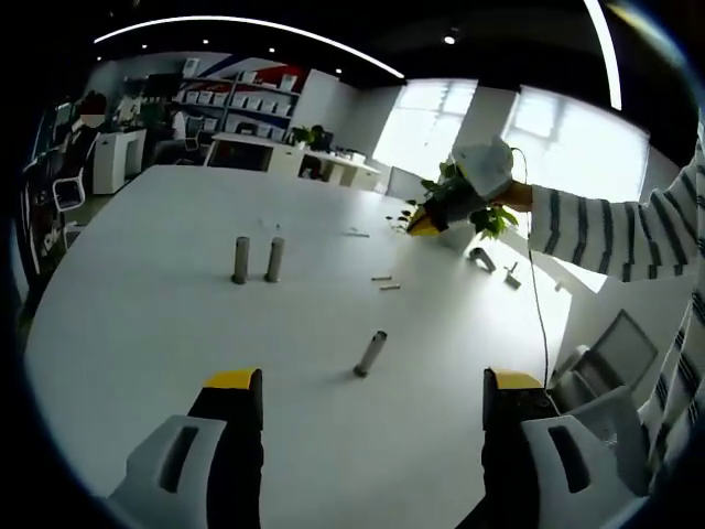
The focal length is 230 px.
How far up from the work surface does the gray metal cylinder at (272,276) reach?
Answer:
It's 6.5 centimeters tall.
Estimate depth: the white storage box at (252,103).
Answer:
Depth: 332.0 centimeters.
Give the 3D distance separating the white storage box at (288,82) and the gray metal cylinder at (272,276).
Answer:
Best guess: 511.6 centimeters.
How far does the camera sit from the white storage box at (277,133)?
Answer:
392.4 centimeters or so.
